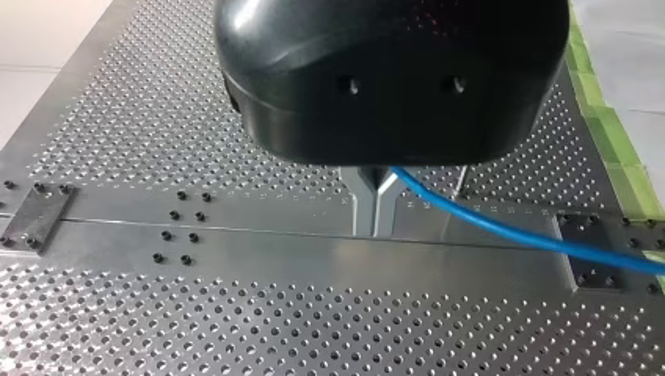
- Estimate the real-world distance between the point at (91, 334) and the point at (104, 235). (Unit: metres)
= 0.120
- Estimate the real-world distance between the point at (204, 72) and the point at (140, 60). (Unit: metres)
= 0.111
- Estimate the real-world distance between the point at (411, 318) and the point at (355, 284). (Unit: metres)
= 0.068
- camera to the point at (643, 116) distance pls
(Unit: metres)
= 0.691
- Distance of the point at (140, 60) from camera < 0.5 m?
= nope
